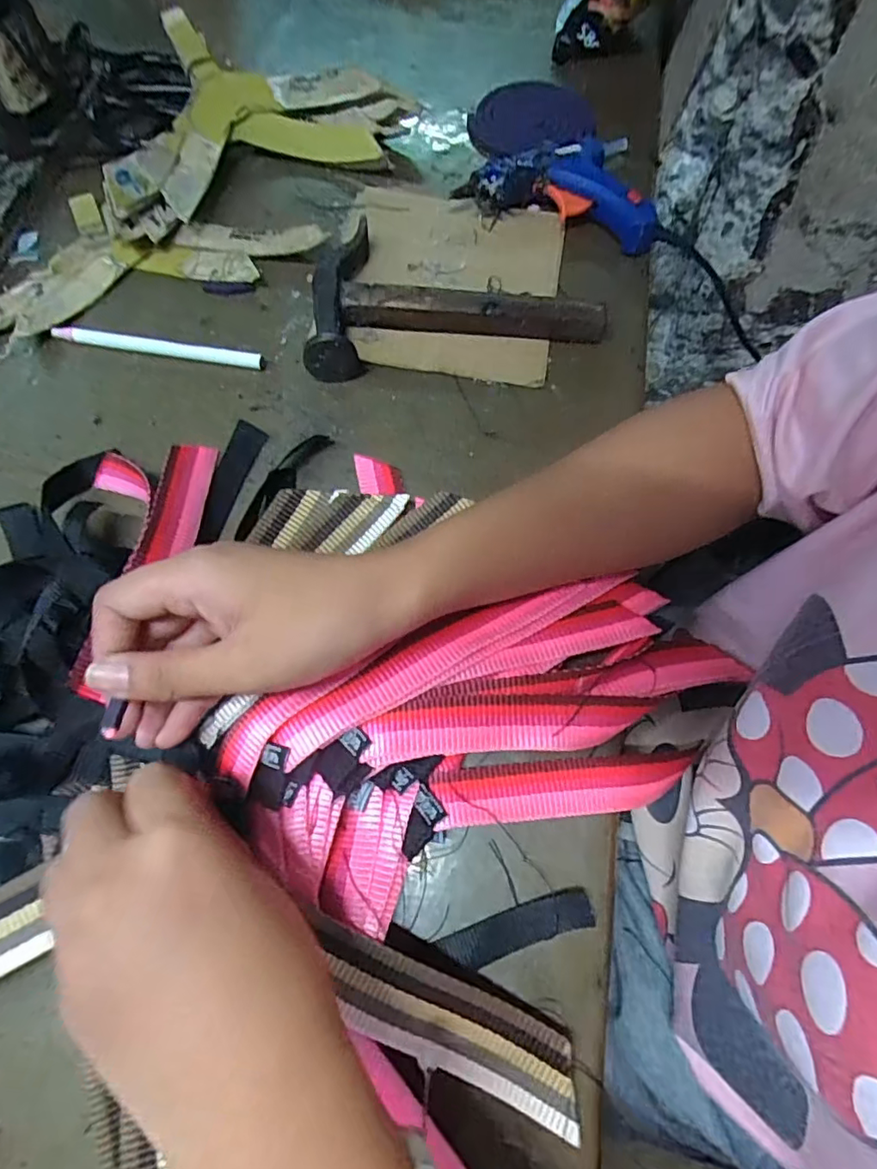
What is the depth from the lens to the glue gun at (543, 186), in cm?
39.4
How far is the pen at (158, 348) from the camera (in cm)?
34.7
